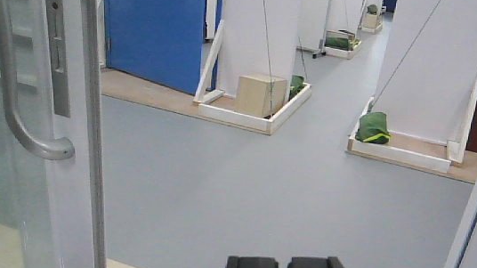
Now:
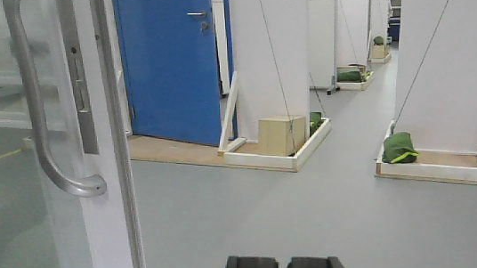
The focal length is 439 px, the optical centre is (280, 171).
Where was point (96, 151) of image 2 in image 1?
[67, 114]
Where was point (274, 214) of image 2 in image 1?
[241, 175]
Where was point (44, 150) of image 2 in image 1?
[12, 107]
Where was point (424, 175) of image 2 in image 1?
[392, 158]
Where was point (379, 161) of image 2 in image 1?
[352, 138]
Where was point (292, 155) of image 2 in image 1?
[268, 117]
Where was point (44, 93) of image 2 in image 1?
[17, 41]
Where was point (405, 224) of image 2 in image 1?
[366, 205]
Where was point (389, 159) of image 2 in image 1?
[362, 138]
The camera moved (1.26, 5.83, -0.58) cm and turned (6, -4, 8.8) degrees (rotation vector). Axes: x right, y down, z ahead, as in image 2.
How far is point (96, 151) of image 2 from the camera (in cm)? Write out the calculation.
Match in image 1: (67, 114)
Lens distortion: small
Without the rotation = (67, 114) rotated by (-6, 4, -8.8) degrees = (102, 191)
Disparity in y = 191 − 151 = 40 px
Pixels from centre = 191 − 171 = 20 px
Depth = (focal length × move down − pixels from centre × move ahead) / disparity = (439 × 5.83 − 20 × (-0.58)) / 40 = (2559.37 − (-11.6)) / 40 = 2570.97 / 40 = 64.3 cm
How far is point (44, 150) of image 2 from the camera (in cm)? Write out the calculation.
Match in image 1: (12, 107)
Lens distortion: small
Without the rotation = (12, 107) rotated by (-6, 4, -8.8) degrees = (51, 192)
Disparity in y = 192 − 150 = 42 px
Pixels from centre = 192 − 171 = 21 px
Depth = (focal length × move down − pixels from centre × move ahead) / disparity = (439 × 5.83 − 21 × (-0.58)) / 42 = (2559.37 − (-12.18)) / 42 = 2571.55 / 42 = 61.2 cm
